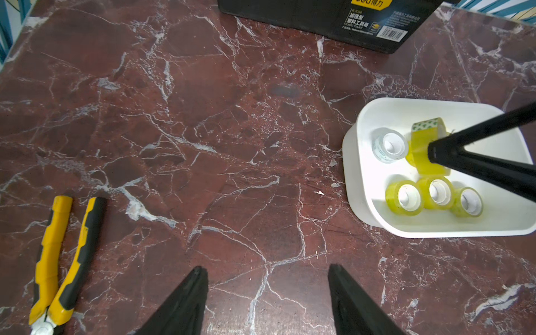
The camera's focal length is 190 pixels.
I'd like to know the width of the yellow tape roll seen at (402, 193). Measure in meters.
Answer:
0.051 meters
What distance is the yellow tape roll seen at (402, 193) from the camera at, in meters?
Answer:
0.284 meters or so.
